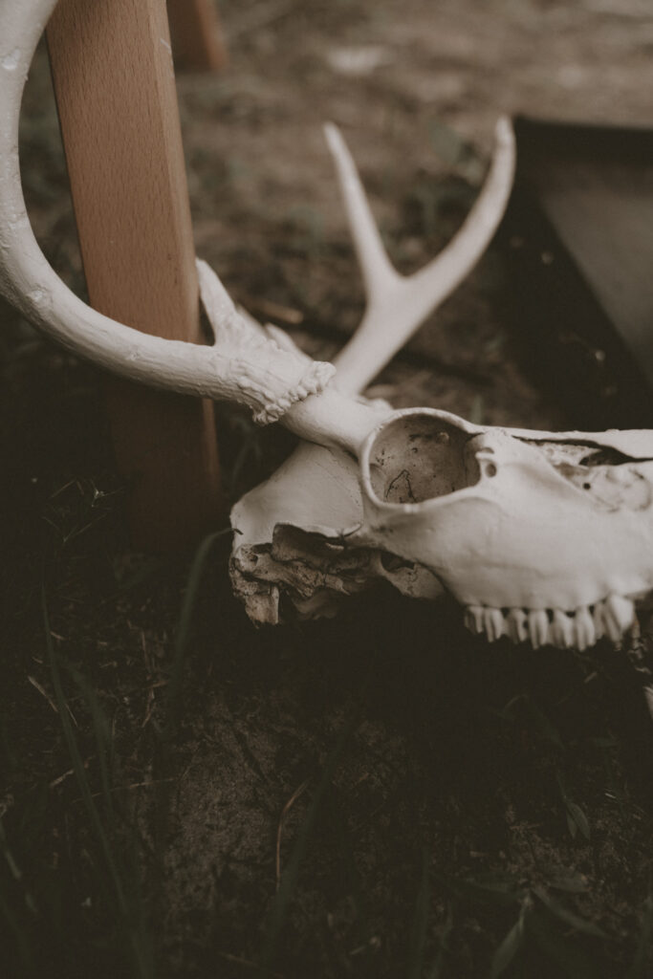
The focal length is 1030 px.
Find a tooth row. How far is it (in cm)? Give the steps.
Pixel: (555, 622)
Edges: (465, 624), (634, 619)
Apparent size = sqrt((634 - 465)**2 + (624 - 619)**2) = 169 px
Real size ~ 6.0 cm
Depth = focal length * real size / apparent size = 1030 * 6.0 / 169 = 36.6 cm
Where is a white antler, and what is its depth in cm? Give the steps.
Pixel: (421, 286)
Edges: (337, 383), (501, 118)
Apparent size = sqrt((501 - 337)**2 + (383 - 118)**2) = 312 px
Real size ~ 16.5 cm
Depth = focal length * real size / apparent size = 1030 * 16.5 / 312 = 54.5 cm
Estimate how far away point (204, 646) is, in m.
0.465
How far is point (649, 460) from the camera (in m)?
0.392
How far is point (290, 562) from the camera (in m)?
0.417
